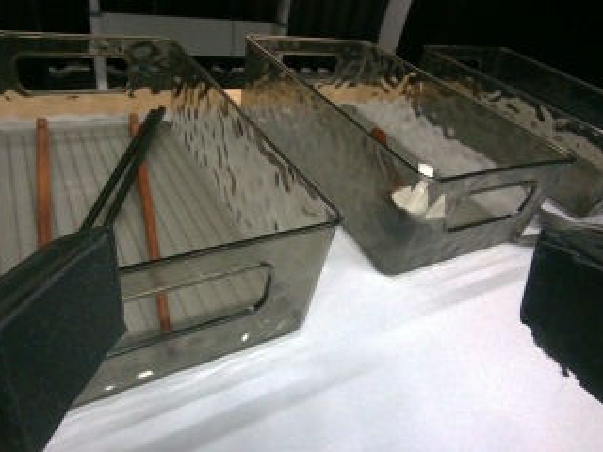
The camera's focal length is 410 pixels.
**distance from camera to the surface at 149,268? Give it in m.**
0.134

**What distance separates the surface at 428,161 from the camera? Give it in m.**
0.415

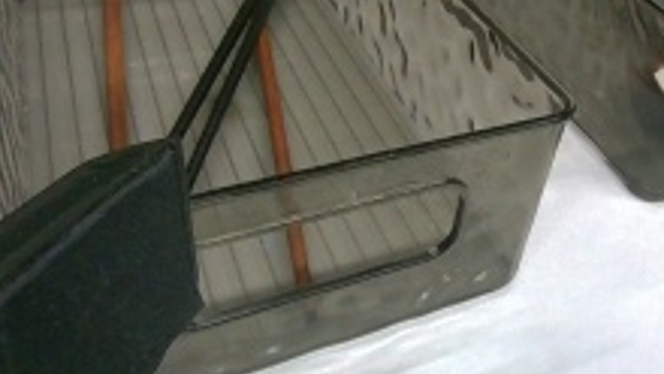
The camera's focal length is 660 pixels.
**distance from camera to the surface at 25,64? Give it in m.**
0.312

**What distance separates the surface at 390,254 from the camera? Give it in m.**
0.233

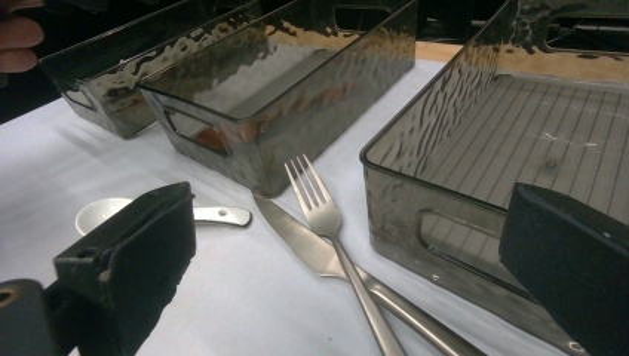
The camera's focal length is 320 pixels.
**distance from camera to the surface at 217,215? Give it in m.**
0.240

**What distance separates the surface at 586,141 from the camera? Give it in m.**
0.244

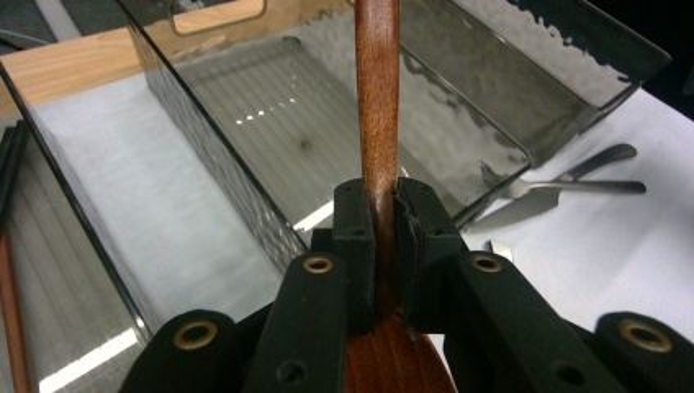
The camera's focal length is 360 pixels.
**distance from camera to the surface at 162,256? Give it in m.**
0.222

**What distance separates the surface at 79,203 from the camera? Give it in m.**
0.154

